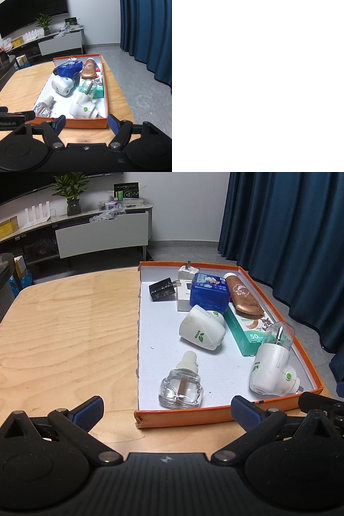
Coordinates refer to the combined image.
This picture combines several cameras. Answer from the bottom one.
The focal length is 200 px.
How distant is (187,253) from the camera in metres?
1.616

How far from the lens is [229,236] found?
1.479 metres

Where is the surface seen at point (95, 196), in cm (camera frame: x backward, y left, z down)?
(-117.0, 59.8, -118.8)

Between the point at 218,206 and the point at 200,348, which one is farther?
the point at 218,206

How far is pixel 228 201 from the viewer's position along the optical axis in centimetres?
130.1

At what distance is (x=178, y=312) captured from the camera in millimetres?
343

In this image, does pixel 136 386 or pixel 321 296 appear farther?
pixel 321 296

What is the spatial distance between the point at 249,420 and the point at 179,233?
1856 mm

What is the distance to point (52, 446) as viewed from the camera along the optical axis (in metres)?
0.055

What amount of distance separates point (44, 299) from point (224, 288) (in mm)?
368

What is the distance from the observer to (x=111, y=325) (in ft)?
1.017

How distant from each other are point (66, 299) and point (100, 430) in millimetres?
288

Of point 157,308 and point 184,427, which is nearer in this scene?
point 184,427

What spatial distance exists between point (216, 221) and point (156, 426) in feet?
6.245

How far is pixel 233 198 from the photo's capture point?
1.246 meters

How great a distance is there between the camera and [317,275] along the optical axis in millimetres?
812

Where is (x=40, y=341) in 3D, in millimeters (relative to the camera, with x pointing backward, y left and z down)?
(-277, 219, -6)
